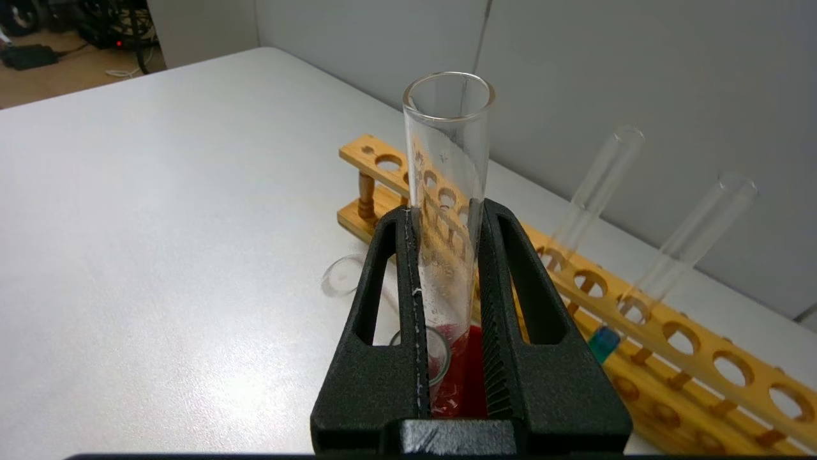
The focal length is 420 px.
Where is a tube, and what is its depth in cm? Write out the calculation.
Pixel: (620, 152)
Edge pixels: (577, 189), (604, 206)
Span in the image = √((604 - 577)² + (206 - 189)²) = 32 px
True span ≈ 1.7 cm
Depth = focal length · true span / span in the image = 420 · 1.7 / 32 = 22.3 cm
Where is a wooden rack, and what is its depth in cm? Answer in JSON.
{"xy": [710, 413], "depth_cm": 29.5}
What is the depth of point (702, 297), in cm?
40.0
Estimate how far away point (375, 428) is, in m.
0.07
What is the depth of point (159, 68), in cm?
210.7
